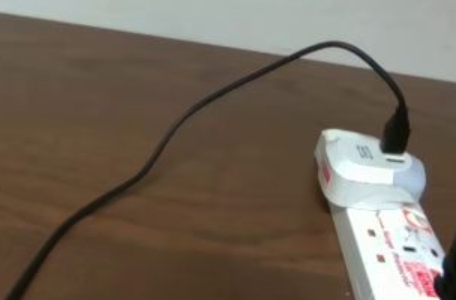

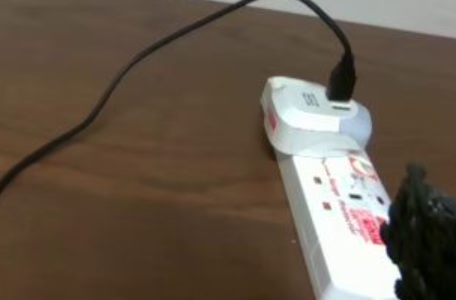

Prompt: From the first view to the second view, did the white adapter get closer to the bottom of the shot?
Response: no

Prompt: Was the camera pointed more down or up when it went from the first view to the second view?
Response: down

